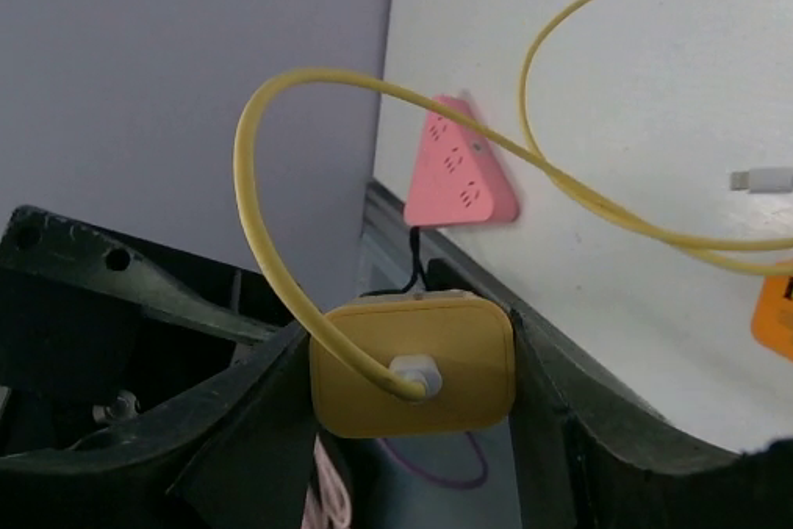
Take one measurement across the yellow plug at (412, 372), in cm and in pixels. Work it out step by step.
Real span ≈ 2.9 cm
Opposite edges: (407, 296), (417, 433)
Span in the image = √((417 - 407)² + (433 - 296)²) = 137 px
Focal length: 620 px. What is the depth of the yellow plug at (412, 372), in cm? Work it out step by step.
Depth = focal length · real span / span in the image = 620 · 2.9 / 137 = 13.1 cm
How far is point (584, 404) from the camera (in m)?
0.088
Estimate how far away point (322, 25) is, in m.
0.719
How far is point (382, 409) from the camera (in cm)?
12.7
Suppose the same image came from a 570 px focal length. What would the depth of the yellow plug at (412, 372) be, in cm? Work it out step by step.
Depth = focal length · real span / span in the image = 570 · 2.9 / 137 = 12.1 cm
